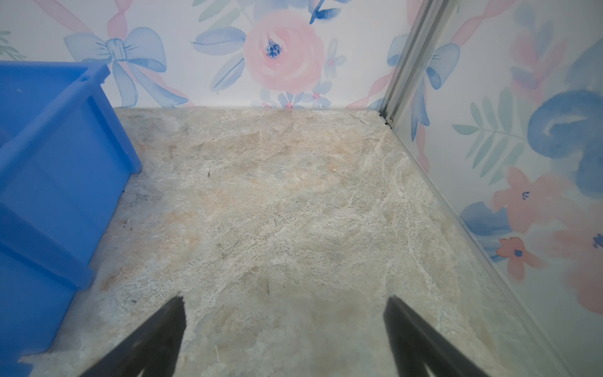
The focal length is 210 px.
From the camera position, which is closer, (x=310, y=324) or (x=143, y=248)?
(x=310, y=324)

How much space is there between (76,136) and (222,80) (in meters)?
0.26

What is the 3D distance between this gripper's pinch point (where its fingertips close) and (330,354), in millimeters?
117

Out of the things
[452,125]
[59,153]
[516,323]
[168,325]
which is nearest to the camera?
[168,325]

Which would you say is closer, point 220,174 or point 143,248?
point 143,248

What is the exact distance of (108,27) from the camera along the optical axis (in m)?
0.33

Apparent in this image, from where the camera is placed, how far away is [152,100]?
1.315ft

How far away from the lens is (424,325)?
0.245 feet

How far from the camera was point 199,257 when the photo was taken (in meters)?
0.22

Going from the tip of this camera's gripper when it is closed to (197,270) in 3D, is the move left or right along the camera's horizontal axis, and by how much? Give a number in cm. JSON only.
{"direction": "left", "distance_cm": 9.5}

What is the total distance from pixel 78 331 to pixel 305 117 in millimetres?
382

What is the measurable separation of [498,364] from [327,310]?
15.0cm

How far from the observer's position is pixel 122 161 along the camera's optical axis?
0.855ft

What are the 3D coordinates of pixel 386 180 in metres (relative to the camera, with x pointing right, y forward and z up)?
(0.138, 0.310, 0.012)

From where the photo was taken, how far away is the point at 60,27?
0.32 metres

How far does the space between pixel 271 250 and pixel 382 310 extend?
0.394 feet

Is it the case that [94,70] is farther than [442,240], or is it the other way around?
[442,240]

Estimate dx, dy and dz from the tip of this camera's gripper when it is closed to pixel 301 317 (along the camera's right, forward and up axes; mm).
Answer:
(7, 96, -58)

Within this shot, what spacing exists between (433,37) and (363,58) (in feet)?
0.38

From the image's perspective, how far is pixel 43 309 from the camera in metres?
0.16

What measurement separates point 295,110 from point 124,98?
31.6 cm

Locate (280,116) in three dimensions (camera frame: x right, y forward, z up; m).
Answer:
(-0.022, 0.391, 0.124)

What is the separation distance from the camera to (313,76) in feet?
1.36

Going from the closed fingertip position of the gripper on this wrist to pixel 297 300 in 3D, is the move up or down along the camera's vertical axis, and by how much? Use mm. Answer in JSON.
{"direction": "down", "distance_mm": 48}

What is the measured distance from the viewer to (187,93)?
403mm

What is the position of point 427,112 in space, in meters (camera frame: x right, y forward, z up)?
(0.254, 0.395, 0.134)

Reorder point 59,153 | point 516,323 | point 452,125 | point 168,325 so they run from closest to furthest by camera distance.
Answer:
point 168,325 → point 59,153 → point 516,323 → point 452,125
